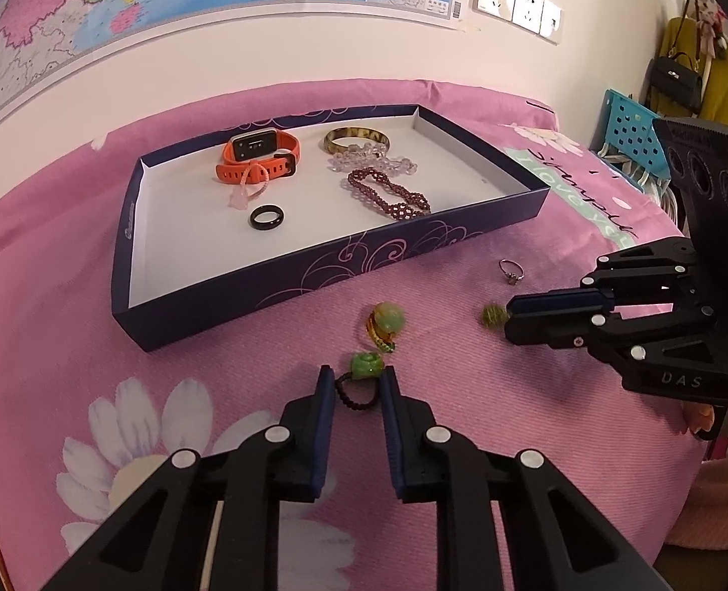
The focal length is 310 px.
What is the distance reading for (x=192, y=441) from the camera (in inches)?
4.03

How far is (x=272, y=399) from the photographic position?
4.72 inches

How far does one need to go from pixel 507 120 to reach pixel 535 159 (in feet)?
0.69

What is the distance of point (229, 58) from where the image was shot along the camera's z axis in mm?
244

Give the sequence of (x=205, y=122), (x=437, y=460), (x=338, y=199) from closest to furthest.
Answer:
(x=437, y=460)
(x=338, y=199)
(x=205, y=122)

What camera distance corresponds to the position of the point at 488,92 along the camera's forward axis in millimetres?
407

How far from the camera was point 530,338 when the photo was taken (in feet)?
0.46

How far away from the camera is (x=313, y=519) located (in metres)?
0.09

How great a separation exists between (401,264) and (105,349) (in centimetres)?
17.5

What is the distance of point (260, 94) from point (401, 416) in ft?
1.16

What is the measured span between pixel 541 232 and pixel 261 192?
0.22 metres

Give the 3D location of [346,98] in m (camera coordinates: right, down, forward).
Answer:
(-0.020, -0.244, 0.325)

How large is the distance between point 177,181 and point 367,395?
23.3cm

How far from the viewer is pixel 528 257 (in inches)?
7.63

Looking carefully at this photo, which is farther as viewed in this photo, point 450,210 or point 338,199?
point 338,199

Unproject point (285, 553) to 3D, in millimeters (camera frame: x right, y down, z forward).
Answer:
(-28, 94, 80)

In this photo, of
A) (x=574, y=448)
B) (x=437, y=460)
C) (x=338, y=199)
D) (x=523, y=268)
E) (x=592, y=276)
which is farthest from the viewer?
(x=338, y=199)

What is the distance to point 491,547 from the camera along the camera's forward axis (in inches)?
1.60

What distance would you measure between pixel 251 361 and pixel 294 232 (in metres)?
0.09

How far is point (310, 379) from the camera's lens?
128mm

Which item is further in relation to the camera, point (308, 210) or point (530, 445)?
point (308, 210)

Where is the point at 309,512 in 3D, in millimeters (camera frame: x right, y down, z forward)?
(-20, 80, 92)

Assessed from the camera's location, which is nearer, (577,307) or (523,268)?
(577,307)
